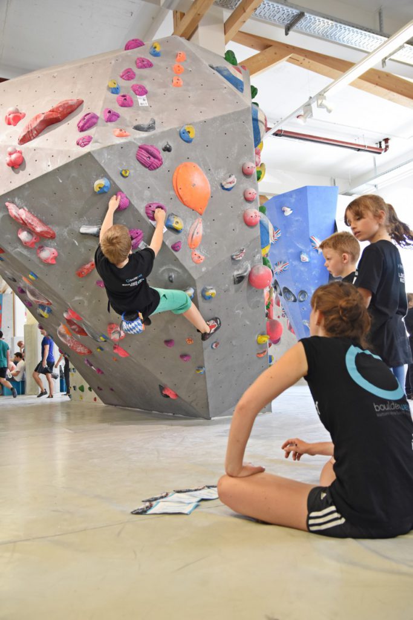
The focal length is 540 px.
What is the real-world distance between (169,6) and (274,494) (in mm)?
4679

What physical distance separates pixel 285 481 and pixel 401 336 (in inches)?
42.7

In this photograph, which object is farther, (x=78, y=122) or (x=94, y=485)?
(x=78, y=122)

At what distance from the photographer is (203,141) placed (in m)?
3.94

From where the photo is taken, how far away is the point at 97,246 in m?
3.85

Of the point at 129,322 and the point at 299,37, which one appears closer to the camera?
the point at 129,322

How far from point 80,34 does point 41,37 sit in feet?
1.43

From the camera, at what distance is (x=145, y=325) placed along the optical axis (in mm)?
4234

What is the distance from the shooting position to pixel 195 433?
153 inches

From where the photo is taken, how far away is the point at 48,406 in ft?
22.8

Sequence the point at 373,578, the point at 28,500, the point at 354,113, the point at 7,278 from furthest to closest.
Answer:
the point at 354,113 → the point at 7,278 → the point at 28,500 → the point at 373,578

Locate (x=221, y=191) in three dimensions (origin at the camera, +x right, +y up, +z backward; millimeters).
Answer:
(115, 903, -4117)

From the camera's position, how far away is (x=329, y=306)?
1613 millimetres

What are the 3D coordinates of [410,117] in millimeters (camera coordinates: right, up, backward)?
(3363, 3178, -8938)

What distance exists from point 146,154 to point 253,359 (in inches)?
81.4

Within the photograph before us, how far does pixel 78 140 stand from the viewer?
3.53 metres

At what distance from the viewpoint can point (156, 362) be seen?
4.55m

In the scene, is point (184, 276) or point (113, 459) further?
point (184, 276)

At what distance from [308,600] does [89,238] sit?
3064 mm

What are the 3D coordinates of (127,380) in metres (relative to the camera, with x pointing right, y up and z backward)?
(-0.78, -0.70, -5.36)

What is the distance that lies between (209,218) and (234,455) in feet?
8.91

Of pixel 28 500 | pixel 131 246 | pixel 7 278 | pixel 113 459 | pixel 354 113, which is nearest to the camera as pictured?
pixel 28 500

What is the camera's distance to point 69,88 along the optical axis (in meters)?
3.77
